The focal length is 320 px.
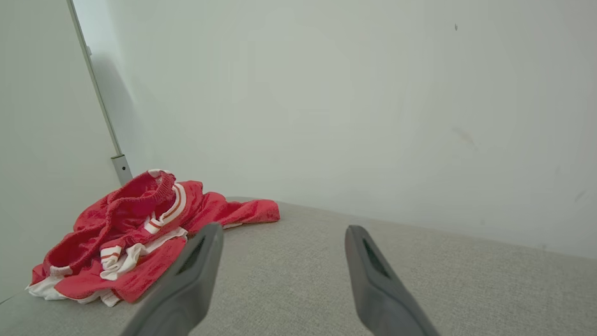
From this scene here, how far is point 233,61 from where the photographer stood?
2.412 feet

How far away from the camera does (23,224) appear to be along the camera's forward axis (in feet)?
2.650

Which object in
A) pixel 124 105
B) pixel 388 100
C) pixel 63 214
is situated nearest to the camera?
pixel 388 100

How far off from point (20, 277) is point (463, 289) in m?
1.084

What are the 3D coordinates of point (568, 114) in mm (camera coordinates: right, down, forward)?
(350, -70, 413)

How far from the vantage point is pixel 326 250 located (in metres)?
0.347

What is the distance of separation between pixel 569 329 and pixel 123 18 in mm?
1167

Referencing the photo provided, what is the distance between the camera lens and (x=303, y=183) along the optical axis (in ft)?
2.384

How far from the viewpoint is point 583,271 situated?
0.925 ft

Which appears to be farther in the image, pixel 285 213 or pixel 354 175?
pixel 354 175

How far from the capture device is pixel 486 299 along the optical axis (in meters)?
0.250

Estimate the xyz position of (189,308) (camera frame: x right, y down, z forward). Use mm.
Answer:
(-27, 35, 75)

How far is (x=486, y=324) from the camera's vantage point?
22.5cm

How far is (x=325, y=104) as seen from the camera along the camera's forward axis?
0.626 meters

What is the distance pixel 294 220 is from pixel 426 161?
262mm

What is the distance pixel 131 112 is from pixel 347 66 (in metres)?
0.861

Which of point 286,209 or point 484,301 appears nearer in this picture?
point 484,301

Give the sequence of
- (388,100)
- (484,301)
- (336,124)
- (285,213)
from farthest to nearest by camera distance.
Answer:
1. (336,124)
2. (388,100)
3. (285,213)
4. (484,301)

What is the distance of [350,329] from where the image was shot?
0.232 metres

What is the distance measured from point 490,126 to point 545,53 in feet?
0.359

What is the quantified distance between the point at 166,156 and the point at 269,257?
2.742 feet

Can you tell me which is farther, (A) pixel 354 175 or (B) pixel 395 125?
(A) pixel 354 175

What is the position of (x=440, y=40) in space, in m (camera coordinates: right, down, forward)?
(0.209, -0.186, 0.478)
